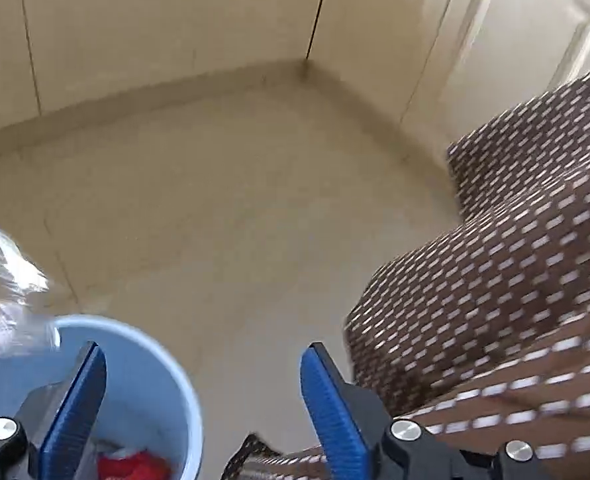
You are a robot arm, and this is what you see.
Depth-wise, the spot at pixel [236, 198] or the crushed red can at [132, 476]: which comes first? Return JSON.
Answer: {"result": "crushed red can at [132, 476]"}
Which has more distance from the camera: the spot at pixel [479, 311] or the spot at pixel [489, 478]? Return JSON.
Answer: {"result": "spot at pixel [479, 311]"}
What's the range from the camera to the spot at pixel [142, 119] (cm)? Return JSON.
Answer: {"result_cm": 100.3}
